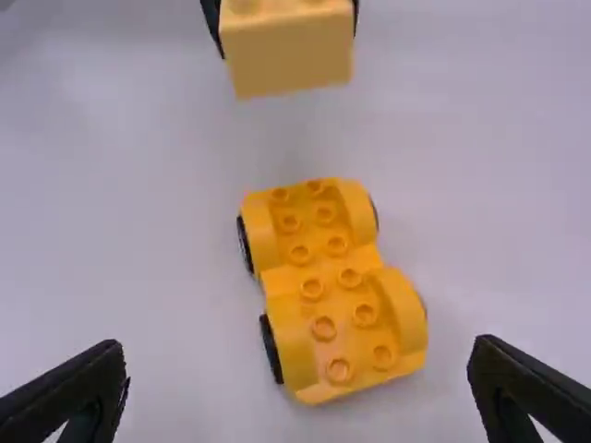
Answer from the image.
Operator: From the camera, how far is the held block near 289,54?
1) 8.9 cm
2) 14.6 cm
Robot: 1
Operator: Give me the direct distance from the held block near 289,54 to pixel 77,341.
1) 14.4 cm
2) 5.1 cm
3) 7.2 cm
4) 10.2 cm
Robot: 1
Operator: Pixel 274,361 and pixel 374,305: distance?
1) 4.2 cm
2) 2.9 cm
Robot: 1
